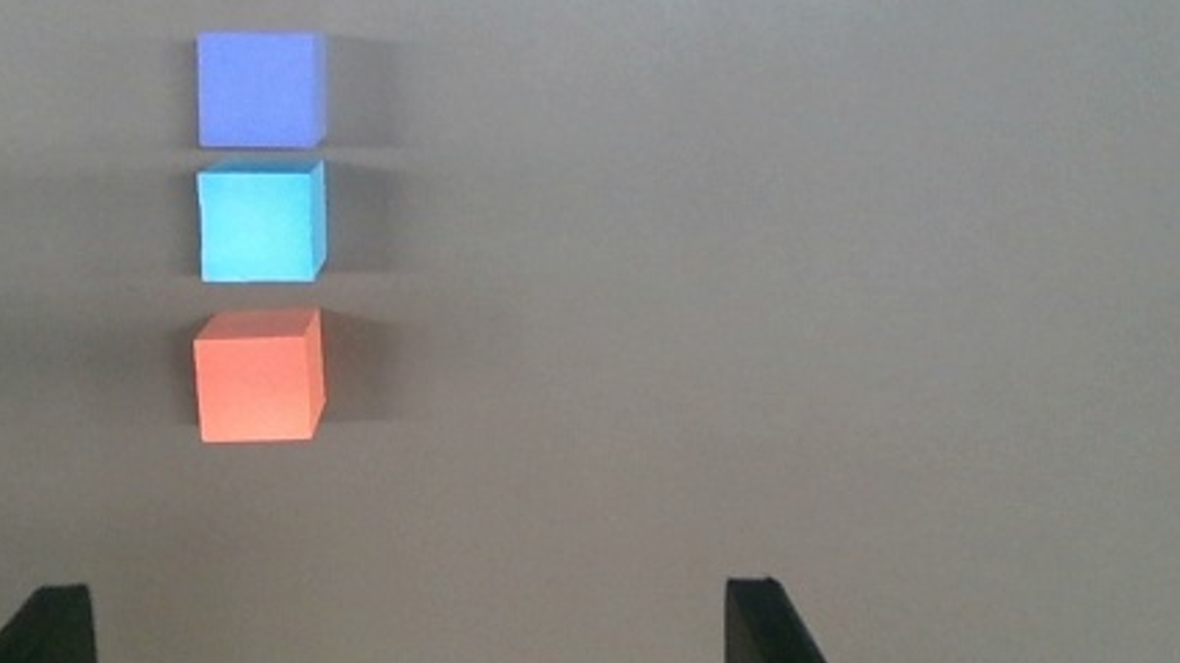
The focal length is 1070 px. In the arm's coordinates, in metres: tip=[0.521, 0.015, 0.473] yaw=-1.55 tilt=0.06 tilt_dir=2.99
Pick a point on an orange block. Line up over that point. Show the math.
Orange block: at (258, 357)
Spot straight below the gripper: (463, 172)
Offset right in the picture ~ -0.114 m
Offset up in the picture ~ -0.093 m
Picture right, in the arm's axes = (cos(yaw), sin(yaw)) = (cos(-1.55), sin(-1.55)) = (0.021, -1.000)
Picture up, in the arm's axes = (-sin(yaw), cos(yaw)) = (1.000, 0.021)
Move = offset right * picture right + offset up * picture up = -0.114 * (0.021, -1.000) + (-0.093) * (1.000, 0.021) = (-0.095, 0.112) m
Goal = tip + move = (0.521, 0.015) + (-0.095, 0.112) = (0.426, 0.127) m
Distance to move = sqrt((-0.095)**2 + 0.112**2) = 0.147 m
Lined up to begin with (within 0.02 m)? 0.147 >= 0.02, so no
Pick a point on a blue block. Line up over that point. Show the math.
Blue block: at (263, 208)
Spot straight below the gripper: (463, 172)
Offset right in the picture ~ -0.109 m
Offset up in the picture ~ -0.011 m
Picture right, in the arm's axes = (cos(yaw), sin(yaw)) = (cos(-1.55), sin(-1.55)) = (0.021, -1.000)
Picture up, in the arm's axes = (-sin(yaw), cos(yaw)) = (1.000, 0.021)
Move = offset right * picture right + offset up * picture up = -0.109 * (0.021, -1.000) + (-0.011) * (1.000, 0.021) = (-0.013, 0.109) m
Goal = tip + move = (0.521, 0.015) + (-0.013, 0.109) = (0.508, 0.124) m
Distance to move = sqrt((-0.013)**2 + 0.109**2) = 0.110 m
Lined up to begin with (within 0.02 m)? 0.110 >= 0.02, so no
